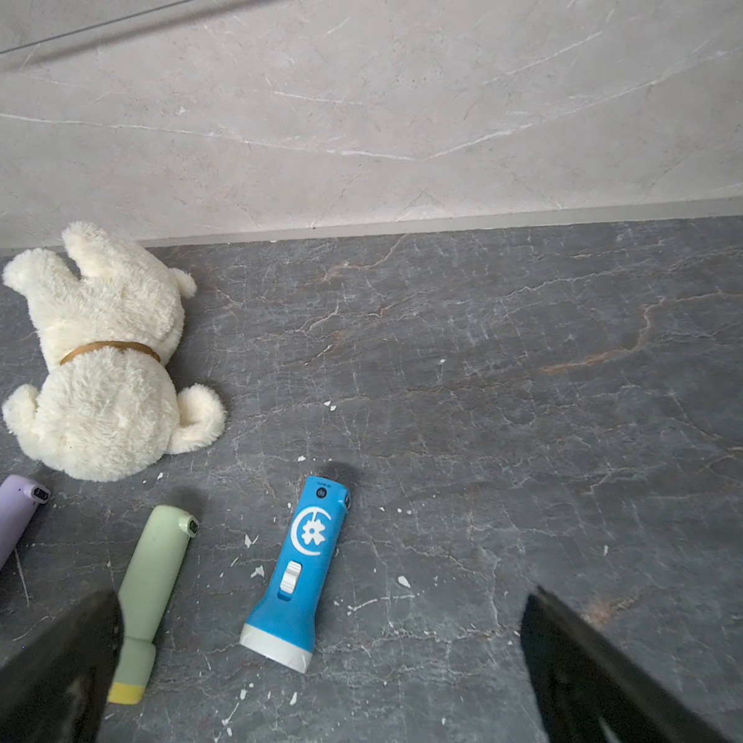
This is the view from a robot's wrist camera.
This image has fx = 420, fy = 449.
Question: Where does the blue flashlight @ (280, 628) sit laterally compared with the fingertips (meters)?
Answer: 0.030 meters left, more or less.

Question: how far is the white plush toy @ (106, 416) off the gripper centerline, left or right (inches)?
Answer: Estimate: 7.0 inches left.

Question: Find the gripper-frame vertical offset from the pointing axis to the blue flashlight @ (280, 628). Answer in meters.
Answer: Shift 0.162 meters down.

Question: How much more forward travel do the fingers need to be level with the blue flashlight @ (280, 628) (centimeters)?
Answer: That'd be 10.4 centimeters.

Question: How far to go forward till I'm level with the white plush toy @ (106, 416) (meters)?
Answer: Around 0.217 meters to go.

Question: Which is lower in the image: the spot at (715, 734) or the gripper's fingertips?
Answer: The spot at (715, 734) is lower in the image.

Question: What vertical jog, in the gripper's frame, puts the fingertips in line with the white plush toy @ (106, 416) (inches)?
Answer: Shift 3.5 inches down.

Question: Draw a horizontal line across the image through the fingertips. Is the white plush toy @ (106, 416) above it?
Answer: Yes.

